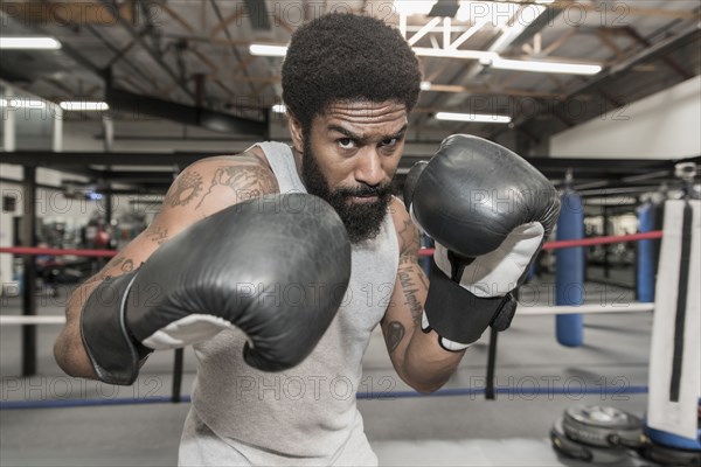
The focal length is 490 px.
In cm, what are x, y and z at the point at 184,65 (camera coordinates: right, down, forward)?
(-274, -275, 812)

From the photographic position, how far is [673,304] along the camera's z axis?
2004 millimetres

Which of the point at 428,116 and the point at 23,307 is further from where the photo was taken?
the point at 428,116

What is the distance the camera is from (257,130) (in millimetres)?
8586

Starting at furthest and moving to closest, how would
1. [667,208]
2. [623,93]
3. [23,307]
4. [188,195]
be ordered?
[623,93] → [23,307] → [667,208] → [188,195]

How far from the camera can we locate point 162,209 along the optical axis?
87cm

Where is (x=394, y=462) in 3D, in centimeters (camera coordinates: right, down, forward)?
(19, 101, 216)

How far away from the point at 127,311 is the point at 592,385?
11.3 feet

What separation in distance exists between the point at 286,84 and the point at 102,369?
2.09 feet

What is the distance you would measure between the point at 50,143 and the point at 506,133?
415 inches

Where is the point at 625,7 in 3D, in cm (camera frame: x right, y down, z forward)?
(305, -251, 548)

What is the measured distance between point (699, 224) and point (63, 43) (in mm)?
7738

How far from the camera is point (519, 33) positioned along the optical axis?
512 centimetres

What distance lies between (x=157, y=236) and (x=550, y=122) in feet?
39.4

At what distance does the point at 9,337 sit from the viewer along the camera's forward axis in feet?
15.6

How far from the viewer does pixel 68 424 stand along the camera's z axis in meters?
2.65

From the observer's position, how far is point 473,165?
916 millimetres

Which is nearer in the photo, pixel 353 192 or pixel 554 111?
pixel 353 192

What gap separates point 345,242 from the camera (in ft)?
2.21

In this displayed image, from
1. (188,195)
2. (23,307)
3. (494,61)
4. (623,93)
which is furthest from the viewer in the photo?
(623,93)

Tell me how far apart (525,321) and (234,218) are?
18.7 feet

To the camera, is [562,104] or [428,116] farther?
[428,116]

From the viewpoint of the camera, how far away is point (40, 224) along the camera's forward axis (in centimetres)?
830
